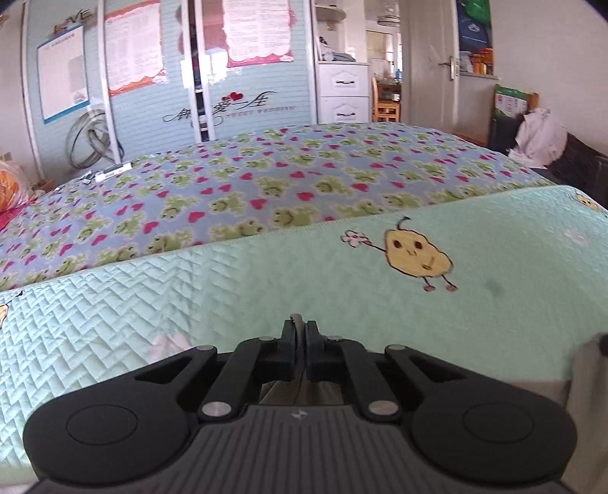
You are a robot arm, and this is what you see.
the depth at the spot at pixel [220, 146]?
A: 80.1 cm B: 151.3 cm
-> A
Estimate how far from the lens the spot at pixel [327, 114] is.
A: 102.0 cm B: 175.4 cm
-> B
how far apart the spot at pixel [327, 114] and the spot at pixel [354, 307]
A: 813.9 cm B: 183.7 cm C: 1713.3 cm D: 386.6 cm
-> B
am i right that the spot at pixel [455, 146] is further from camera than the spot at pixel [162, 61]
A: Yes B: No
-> B
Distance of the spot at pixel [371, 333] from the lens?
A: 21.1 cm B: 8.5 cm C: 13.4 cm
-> A
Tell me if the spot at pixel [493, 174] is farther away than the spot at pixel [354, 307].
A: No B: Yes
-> B
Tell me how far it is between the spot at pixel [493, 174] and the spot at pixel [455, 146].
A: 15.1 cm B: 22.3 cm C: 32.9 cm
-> B
